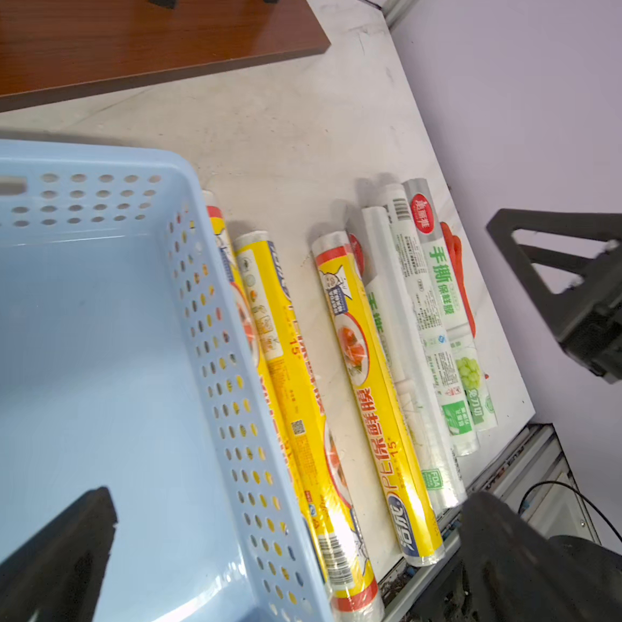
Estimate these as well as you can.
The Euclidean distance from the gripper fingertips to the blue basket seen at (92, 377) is 21 centimeters.
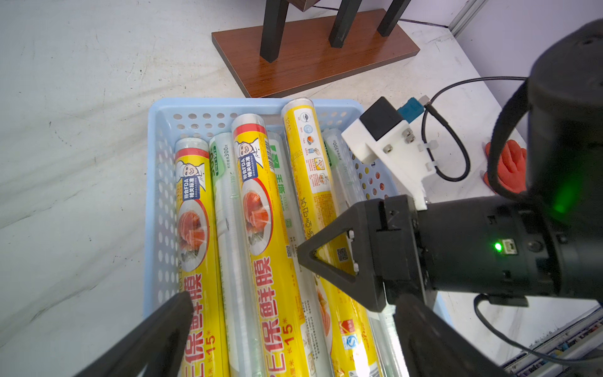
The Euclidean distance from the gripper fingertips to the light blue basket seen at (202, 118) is 22 centimeters.
